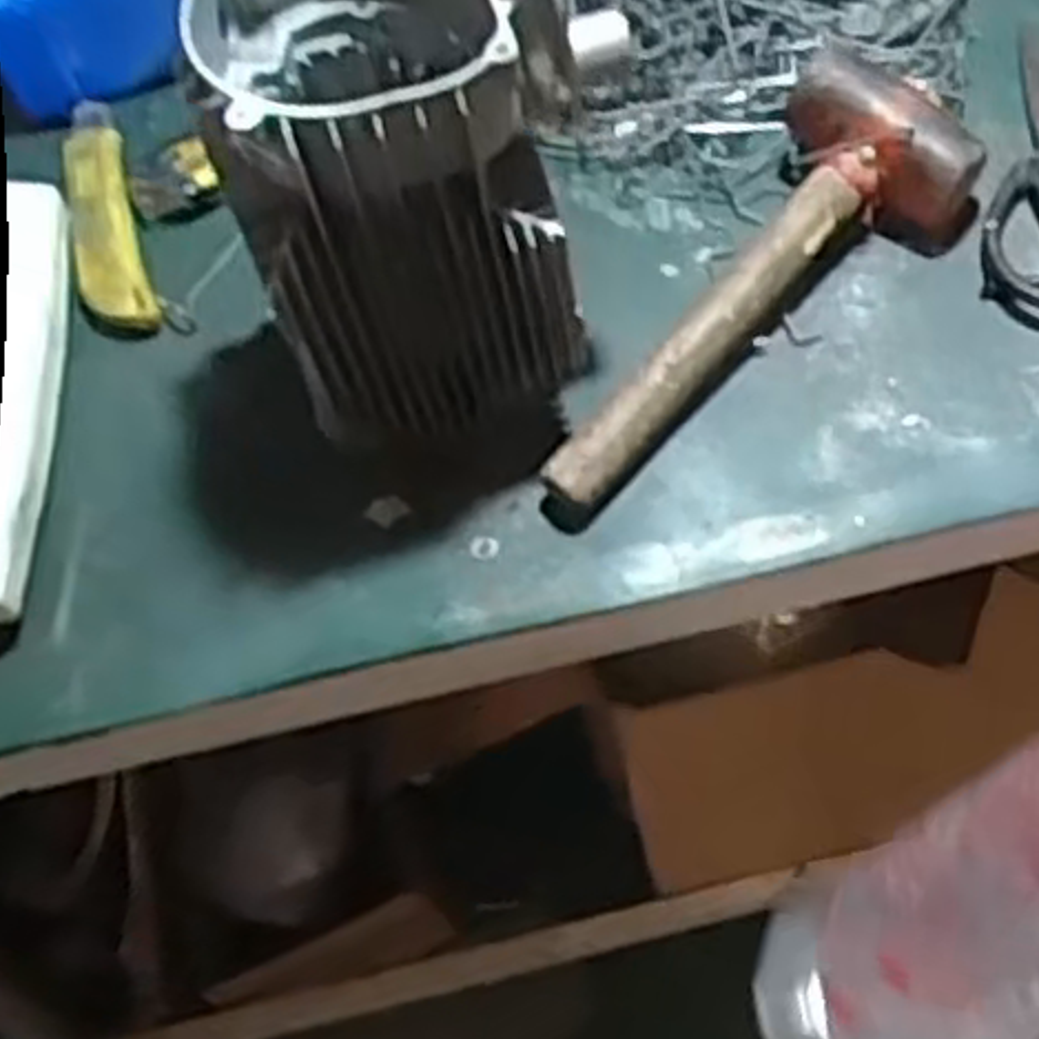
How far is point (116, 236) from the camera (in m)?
0.722
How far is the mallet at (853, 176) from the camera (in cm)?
68.6
